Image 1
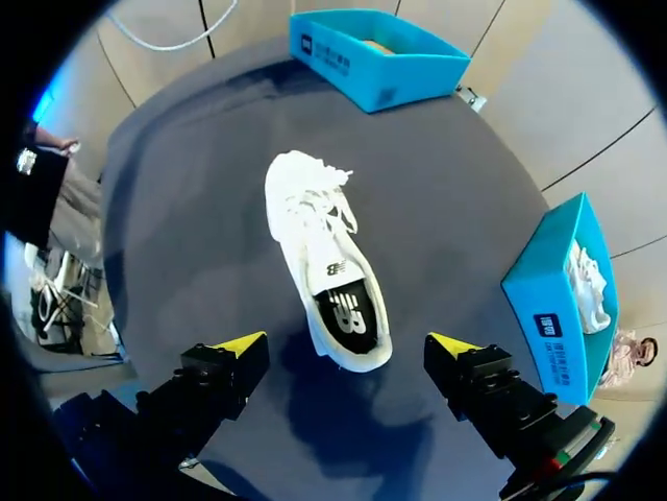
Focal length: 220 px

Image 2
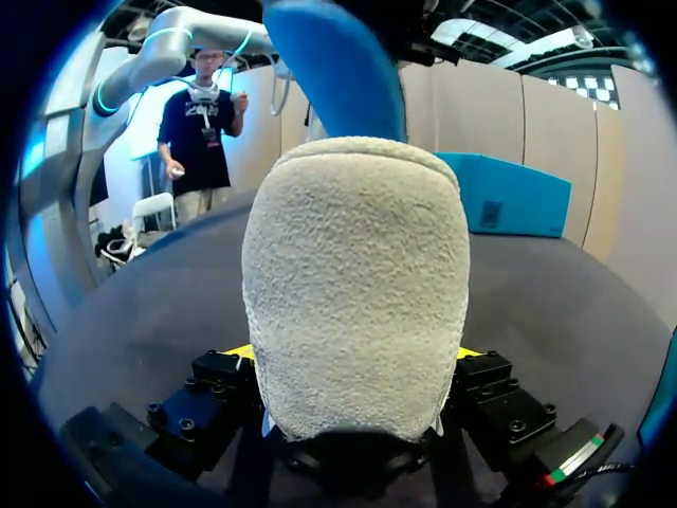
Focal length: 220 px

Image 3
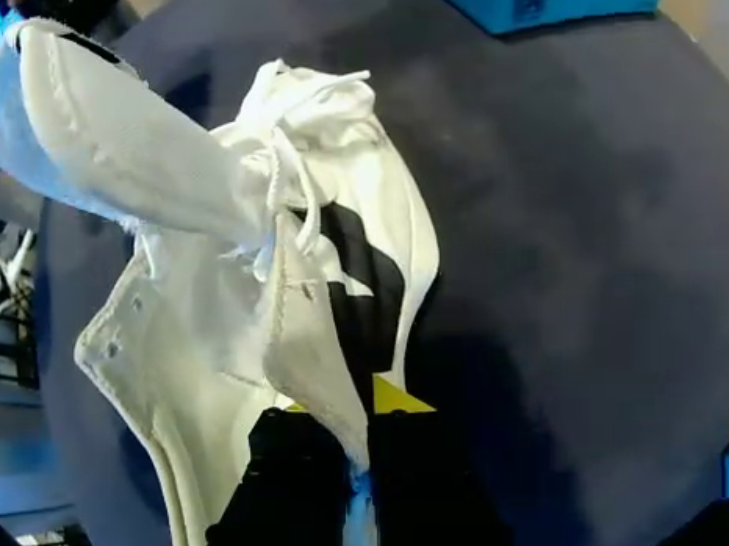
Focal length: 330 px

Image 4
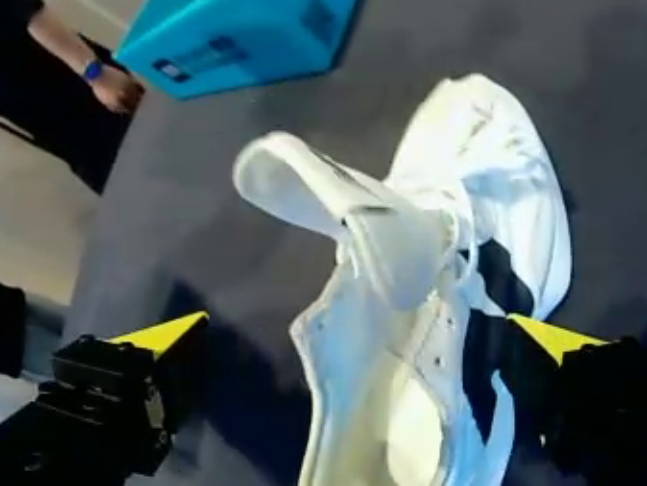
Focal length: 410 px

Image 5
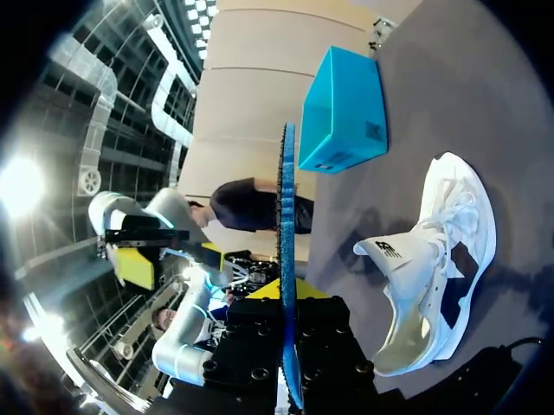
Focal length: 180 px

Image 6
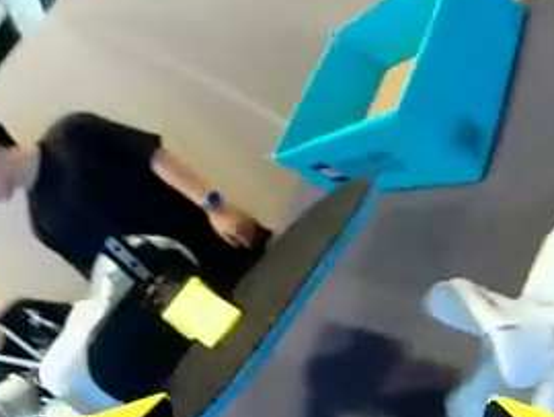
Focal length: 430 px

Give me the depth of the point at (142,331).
28.1 cm
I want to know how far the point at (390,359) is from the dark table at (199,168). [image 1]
44.5 cm
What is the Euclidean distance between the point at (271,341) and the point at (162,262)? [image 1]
22.8 cm
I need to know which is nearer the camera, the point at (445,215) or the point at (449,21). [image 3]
the point at (445,215)
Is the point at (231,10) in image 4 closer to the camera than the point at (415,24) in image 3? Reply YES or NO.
NO
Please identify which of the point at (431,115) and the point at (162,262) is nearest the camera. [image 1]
the point at (162,262)
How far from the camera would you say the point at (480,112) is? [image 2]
132.0 cm
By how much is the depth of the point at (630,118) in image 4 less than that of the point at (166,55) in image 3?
14.1 cm
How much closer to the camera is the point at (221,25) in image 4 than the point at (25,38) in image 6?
126.3 cm
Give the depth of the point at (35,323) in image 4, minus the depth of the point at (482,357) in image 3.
95.0 cm
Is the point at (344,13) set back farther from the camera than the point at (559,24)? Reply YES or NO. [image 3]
YES
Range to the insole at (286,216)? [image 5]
7.5 cm
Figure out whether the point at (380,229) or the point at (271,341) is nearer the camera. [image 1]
the point at (271,341)
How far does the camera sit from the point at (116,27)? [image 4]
146.3 cm
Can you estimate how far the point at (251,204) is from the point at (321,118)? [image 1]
21.2 cm
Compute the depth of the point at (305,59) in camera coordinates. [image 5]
143.4 cm
